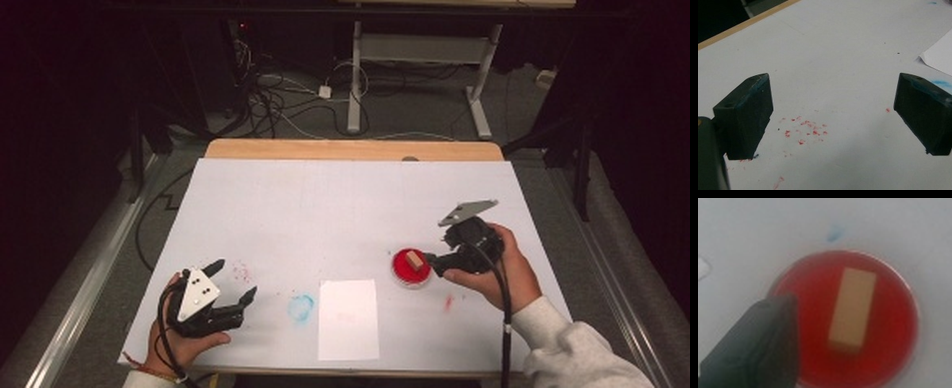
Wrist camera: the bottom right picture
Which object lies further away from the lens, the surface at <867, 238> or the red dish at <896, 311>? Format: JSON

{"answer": "surface at <867, 238>"}

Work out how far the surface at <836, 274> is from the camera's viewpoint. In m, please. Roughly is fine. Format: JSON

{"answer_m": 0.21}

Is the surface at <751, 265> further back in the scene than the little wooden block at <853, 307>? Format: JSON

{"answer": true}

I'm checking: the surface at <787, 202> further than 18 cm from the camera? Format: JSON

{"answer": true}

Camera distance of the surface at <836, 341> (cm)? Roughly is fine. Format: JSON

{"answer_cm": 17}

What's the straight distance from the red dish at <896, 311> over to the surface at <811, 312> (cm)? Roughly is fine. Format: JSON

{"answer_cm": 4}

